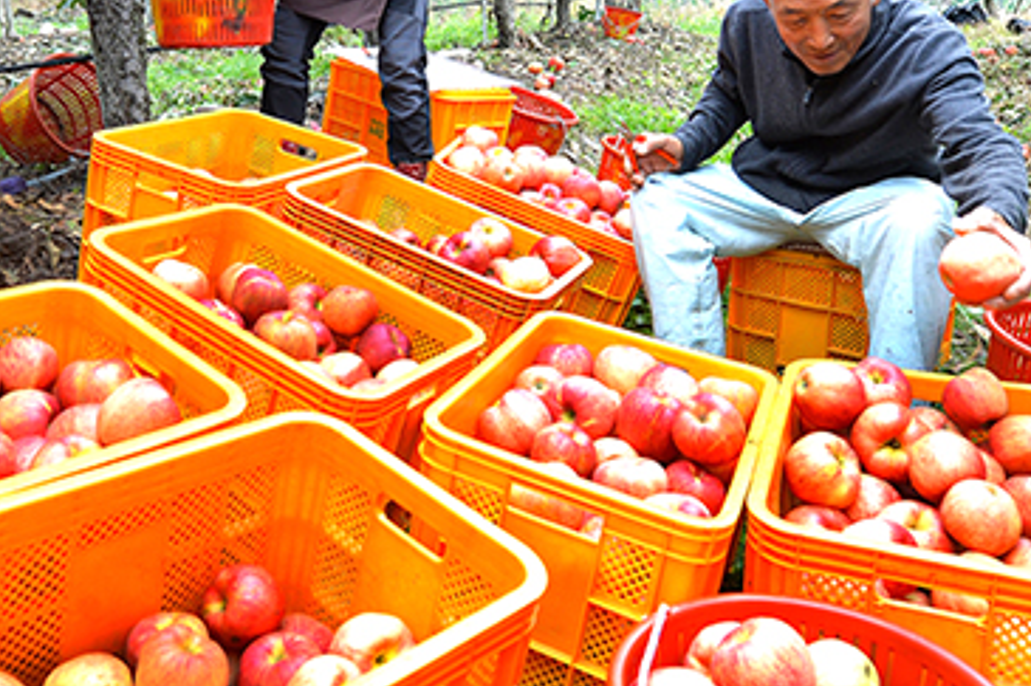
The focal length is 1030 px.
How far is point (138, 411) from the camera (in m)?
2.119
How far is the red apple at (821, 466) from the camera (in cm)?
234.8
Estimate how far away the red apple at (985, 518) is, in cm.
221.3
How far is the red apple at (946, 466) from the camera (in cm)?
235.2
